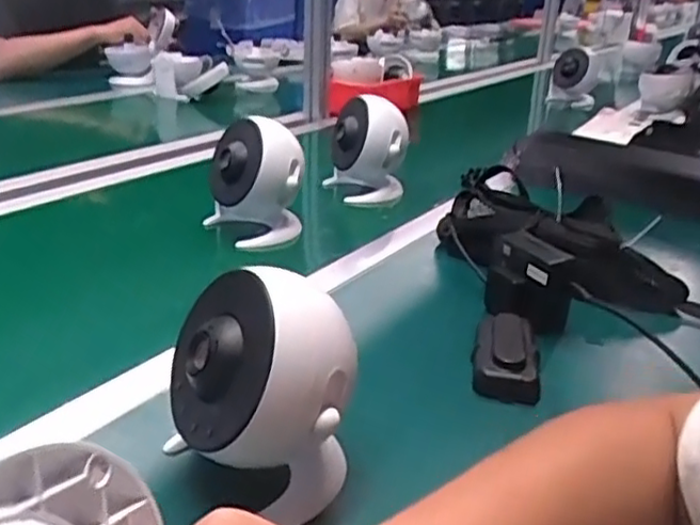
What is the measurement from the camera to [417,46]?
2.570 m

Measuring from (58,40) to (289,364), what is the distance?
1626 mm

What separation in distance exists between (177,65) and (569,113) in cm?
98.6

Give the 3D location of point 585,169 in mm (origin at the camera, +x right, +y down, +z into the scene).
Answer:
(339, -135, 1029)

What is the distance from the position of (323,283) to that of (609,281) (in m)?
0.296

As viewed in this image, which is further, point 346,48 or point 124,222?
point 346,48

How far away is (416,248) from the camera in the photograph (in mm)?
801

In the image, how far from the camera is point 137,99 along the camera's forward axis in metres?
1.663

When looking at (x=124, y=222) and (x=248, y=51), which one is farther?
(x=248, y=51)

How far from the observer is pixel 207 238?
0.889m

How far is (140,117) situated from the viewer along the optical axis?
5.621 ft

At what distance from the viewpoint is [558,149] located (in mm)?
1060

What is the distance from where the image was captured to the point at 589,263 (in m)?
0.674

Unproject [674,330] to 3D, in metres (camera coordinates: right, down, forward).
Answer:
(0.304, 0.063, 0.669)

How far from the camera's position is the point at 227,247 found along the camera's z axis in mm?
892

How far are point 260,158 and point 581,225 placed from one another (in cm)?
34.8

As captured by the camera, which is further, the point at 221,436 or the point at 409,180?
the point at 409,180

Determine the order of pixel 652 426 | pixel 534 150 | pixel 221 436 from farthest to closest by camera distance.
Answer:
pixel 534 150 > pixel 221 436 > pixel 652 426

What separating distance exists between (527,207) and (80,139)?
4.687 feet

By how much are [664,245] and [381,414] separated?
393mm

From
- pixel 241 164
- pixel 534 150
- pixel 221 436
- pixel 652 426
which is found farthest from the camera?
pixel 534 150

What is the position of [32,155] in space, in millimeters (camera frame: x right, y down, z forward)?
(-843, -285, 1897)

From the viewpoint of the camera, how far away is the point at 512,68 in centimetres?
236.8
